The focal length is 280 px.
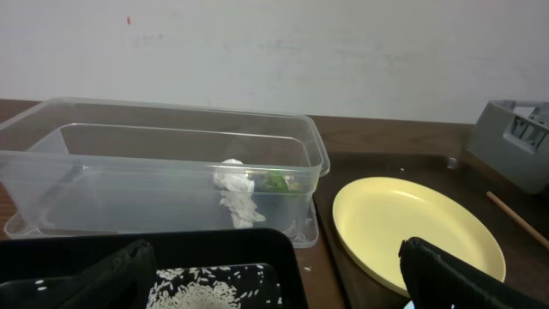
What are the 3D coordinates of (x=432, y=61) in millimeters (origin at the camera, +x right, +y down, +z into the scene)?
(331, -199, 588)

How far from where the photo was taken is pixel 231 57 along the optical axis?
0.54 m

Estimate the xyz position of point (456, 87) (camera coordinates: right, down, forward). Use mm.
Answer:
(406, -151, 624)

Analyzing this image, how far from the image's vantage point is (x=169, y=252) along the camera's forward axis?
0.26 m

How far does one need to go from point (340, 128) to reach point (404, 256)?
50.5 centimetres

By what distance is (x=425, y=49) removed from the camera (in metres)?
0.57

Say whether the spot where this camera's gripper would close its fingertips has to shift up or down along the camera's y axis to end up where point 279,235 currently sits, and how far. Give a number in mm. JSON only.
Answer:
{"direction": "down", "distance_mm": 42}

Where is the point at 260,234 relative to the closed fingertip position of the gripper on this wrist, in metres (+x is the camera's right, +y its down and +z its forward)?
(-0.015, 0.042, 0.169)

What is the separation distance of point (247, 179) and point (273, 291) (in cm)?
10.5

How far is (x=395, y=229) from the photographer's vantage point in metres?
0.34

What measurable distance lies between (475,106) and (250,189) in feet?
2.12

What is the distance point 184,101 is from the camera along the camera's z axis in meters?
0.58

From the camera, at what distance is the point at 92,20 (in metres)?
0.49

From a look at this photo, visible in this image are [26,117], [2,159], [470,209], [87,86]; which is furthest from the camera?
[87,86]

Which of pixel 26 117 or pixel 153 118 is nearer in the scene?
pixel 26 117

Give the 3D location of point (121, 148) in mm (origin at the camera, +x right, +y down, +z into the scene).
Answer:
(-205, -9, 365)

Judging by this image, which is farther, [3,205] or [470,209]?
[470,209]

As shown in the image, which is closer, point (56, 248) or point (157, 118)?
point (56, 248)

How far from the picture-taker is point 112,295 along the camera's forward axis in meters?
0.07

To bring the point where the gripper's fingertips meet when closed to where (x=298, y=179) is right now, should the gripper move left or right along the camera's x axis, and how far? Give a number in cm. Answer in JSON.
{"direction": "right", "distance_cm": 2.1}

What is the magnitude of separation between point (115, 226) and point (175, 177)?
0.319 ft

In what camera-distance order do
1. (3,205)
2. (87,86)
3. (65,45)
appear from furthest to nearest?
(87,86)
(65,45)
(3,205)

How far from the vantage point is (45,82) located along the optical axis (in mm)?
533

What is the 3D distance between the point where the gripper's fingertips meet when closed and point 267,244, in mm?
180

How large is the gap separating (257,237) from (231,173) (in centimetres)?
6.7

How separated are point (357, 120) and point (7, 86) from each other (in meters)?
0.70

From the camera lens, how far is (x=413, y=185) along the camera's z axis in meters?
0.39
